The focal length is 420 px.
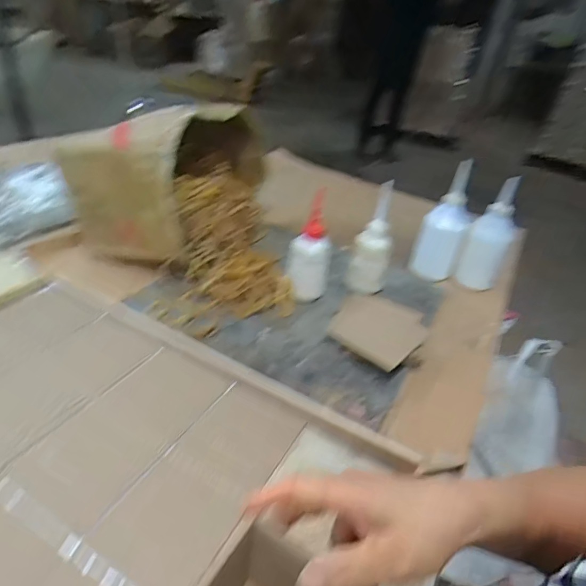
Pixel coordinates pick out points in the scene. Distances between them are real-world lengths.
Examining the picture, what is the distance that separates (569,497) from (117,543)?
354 millimetres

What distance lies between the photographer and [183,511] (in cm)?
37.5

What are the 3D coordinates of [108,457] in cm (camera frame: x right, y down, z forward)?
(-17.8, 15.9, 40.8)

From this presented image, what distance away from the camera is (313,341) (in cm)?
58.7

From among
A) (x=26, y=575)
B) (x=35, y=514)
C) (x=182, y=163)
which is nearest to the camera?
(x=26, y=575)

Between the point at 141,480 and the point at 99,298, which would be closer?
the point at 141,480

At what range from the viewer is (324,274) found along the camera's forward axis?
671mm

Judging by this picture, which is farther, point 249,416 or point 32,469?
point 249,416

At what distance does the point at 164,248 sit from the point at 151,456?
12.83 inches

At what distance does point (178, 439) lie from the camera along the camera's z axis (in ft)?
1.426

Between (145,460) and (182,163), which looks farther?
(182,163)

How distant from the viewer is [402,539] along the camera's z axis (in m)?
0.242

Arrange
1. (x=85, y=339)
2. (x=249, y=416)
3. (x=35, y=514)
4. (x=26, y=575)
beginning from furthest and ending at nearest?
(x=85, y=339) > (x=249, y=416) > (x=35, y=514) > (x=26, y=575)

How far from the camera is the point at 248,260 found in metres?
0.689

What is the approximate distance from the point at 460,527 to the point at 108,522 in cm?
28.4

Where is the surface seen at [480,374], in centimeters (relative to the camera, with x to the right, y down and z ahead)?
(25.7, 11.2, 57.8)

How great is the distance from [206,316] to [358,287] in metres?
0.256

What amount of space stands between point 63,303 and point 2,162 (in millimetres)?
540

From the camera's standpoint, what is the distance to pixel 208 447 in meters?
0.433

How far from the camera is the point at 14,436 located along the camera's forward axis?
0.419 meters

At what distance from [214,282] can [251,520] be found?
15.92 inches

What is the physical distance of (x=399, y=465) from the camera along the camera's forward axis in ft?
1.384

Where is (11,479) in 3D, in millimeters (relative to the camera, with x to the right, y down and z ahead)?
(-251, 166, 378)
